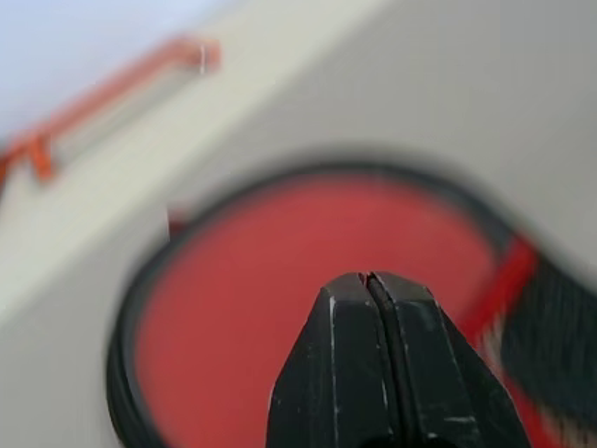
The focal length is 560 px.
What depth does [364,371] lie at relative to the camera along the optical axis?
0.066 metres

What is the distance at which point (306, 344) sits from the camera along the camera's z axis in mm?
75

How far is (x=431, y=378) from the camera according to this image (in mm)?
65

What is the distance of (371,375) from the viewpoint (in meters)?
0.065

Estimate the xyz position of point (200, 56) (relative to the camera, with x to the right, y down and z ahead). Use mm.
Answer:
(-89, -152, 512)

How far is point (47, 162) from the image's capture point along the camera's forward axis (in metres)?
0.461

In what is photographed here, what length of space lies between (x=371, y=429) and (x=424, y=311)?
0.073ft

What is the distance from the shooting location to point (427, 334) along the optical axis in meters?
0.071

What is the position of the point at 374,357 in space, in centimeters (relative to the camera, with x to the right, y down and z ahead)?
(0.9, 1.7, 6.8)

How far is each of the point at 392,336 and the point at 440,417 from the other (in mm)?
14

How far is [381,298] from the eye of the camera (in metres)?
0.081

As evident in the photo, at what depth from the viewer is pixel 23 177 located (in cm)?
47.1

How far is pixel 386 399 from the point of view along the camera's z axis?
0.063 m

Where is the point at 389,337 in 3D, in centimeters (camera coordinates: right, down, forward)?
(1.2, 1.5, 7.2)
